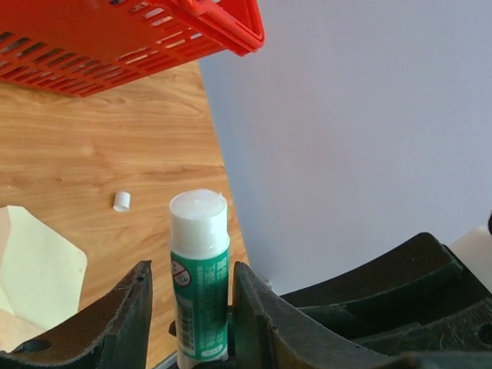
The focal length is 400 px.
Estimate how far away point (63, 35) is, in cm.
32.4
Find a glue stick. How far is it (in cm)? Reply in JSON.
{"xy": [198, 207], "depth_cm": 11.6}
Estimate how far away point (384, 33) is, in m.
0.668
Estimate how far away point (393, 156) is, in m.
0.691
